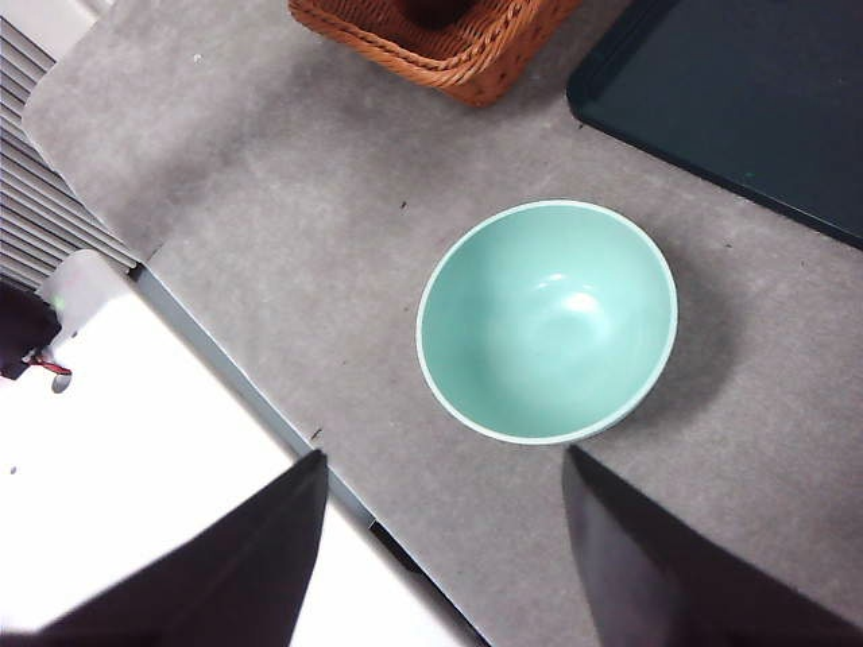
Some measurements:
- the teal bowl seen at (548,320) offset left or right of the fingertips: Right by 5.6 centimetres
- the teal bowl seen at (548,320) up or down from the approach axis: Down
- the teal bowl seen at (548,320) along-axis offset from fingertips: 20.0 centimetres
